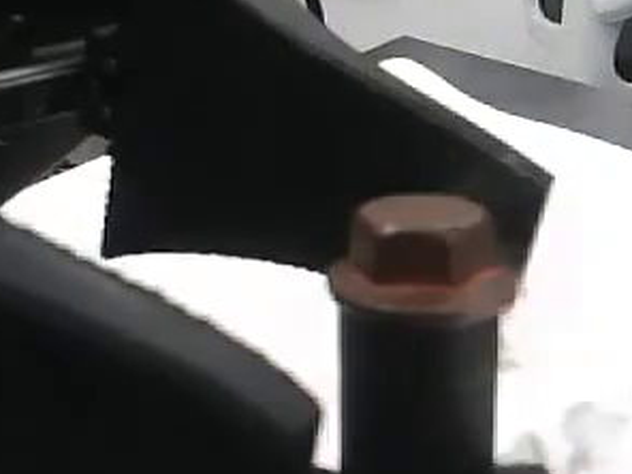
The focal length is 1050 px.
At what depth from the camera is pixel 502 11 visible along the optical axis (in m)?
2.899

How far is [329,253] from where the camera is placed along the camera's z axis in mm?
159

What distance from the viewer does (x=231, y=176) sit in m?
0.163

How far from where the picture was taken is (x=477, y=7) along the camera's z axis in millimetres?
2977

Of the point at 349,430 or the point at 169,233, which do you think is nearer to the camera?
the point at 349,430

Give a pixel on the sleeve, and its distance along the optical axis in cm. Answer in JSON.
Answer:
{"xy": [417, 430], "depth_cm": 10.9}

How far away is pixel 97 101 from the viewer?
0.171 m

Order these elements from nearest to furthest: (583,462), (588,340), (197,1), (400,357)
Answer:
(400,357) → (197,1) → (583,462) → (588,340)

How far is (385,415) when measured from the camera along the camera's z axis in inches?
4.31

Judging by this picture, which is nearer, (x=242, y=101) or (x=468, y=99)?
(x=242, y=101)

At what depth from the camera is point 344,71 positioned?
5.86 inches

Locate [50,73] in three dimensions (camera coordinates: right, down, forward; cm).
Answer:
(-3.9, -2.4, 16.2)

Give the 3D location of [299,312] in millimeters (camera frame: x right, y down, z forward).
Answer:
(-8, 39, 547)

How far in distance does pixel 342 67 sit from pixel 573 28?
144.8 centimetres

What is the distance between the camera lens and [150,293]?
84 mm

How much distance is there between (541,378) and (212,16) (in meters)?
0.336

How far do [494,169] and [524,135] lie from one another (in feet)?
1.778
